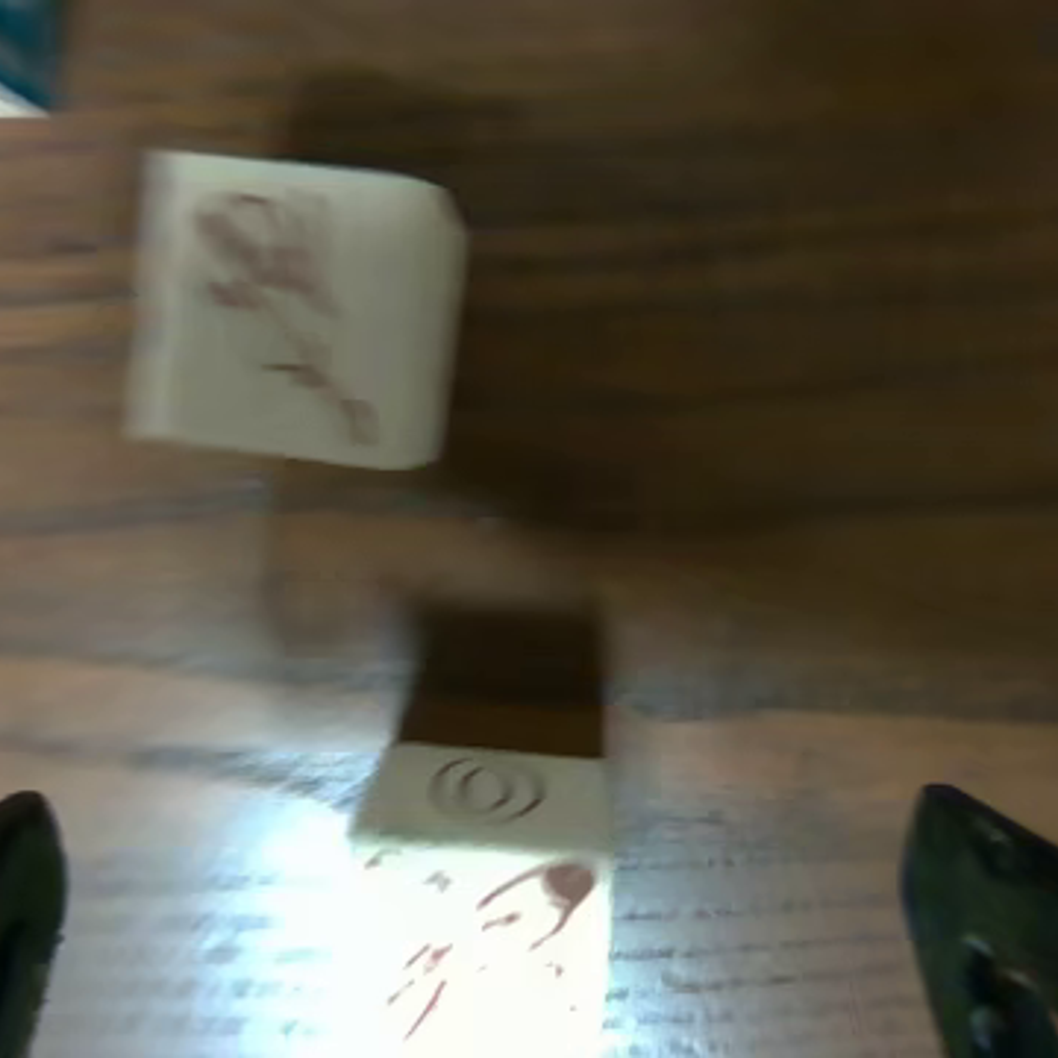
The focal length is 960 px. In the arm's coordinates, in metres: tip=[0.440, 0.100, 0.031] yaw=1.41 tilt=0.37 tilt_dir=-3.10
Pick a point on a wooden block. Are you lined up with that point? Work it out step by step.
Wooden block: at (483, 821)
Going straight down, the gripper lands at: (473, 817)
Error right in the picture ≈ 0.001 m
Error up in the picture ≈ -0.001 m
Picture right, in the arm's axes = (cos(yaw), sin(yaw)) = (cos(1.41), sin(1.41)) = (0.160, 0.987)
Picture up, in the arm's axes = (-sin(yaw), cos(yaw)) = (-0.987, 0.160)
Move = error right · picture right + error up · picture up = 0.001 · (0.160, 0.987) + (-0.001) · (-0.987, 0.160) = (0.001, 0.001) m
Target = tip + move = (0.440, 0.100) + (0.001, 0.001) = (0.441, 0.101) m
Distance to move = √(0.001² + 0.001²) = 0.001 m
Lined up (within 0.02 m)? 0.001 < 0.02, so yes
